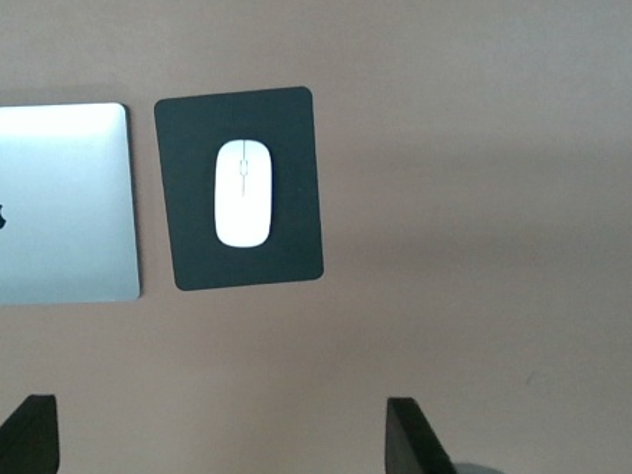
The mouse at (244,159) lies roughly forty-two centimetres from the fingertips.
